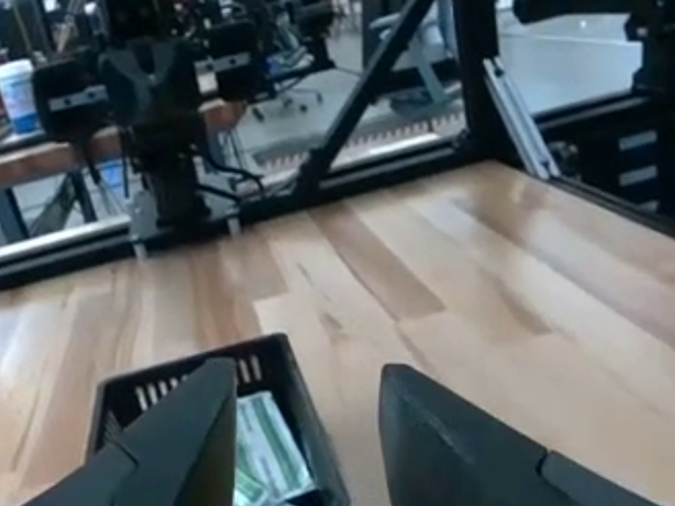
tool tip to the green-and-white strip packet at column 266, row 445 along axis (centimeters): 19.9
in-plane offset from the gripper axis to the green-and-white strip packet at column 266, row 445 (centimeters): left by 0.8 / down by 14.0
